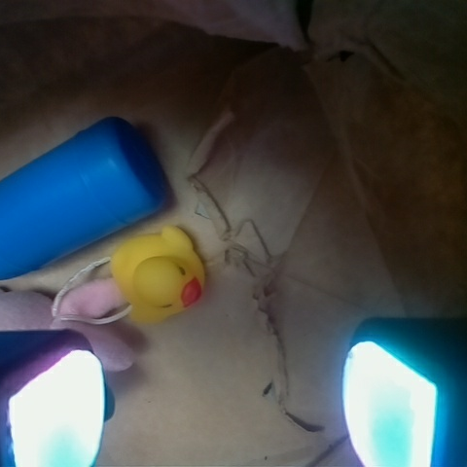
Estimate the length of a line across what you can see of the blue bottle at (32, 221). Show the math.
Real size: about 3.2 cm
Edge pixels: (9, 176), (53, 261)
Size in pixels = sqrt((53 - 9)^2 + (261 - 176)^2) = 96 px
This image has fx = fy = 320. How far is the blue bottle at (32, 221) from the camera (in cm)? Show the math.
Depth = focal length * real size / size in pixels = 320 * 3.2 / 96 = 10.7 cm
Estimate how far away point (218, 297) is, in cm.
12.8
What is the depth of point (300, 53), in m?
0.108
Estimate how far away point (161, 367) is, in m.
0.134
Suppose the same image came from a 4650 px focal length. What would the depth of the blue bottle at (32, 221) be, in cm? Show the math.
Depth = focal length * real size / size in pixels = 4650 * 3.2 / 96 = 155.0 cm
